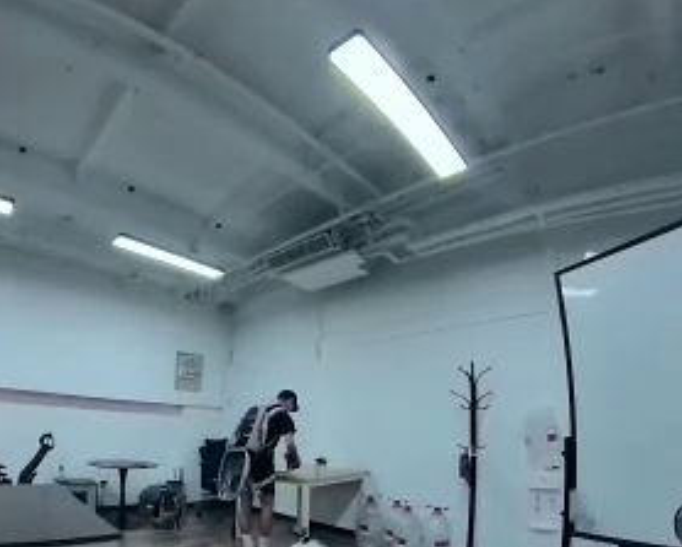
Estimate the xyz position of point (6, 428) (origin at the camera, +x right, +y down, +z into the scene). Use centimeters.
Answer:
(-351.7, 143.4, 269.6)

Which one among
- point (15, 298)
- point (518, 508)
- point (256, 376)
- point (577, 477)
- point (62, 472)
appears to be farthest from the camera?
point (256, 376)

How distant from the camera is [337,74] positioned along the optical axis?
2.687m

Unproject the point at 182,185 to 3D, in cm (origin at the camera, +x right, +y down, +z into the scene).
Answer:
(-148.3, -90.7, 344.7)

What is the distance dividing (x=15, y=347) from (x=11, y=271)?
887 mm

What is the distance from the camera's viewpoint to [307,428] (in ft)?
13.041

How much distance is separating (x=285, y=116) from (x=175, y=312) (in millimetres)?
3282

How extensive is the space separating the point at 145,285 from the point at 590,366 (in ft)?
15.986

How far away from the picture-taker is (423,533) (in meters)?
2.575

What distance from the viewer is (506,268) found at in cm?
331.9

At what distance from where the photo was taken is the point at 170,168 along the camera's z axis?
321.1cm

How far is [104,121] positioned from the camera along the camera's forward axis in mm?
2602

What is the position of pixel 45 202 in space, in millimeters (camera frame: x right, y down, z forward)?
(-2872, -886, 3099)

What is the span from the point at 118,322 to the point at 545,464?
187.14 inches

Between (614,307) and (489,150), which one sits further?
(489,150)

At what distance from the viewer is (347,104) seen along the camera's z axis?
2.920 meters

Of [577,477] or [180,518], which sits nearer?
[577,477]

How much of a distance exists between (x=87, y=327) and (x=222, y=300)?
6.880ft

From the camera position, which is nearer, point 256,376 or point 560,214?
point 560,214

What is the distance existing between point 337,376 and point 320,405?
406mm

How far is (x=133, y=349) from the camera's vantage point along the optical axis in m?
4.164

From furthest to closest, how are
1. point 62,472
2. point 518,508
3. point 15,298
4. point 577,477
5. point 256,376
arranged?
point 256,376, point 15,298, point 62,472, point 518,508, point 577,477

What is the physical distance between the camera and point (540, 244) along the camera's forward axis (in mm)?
3211
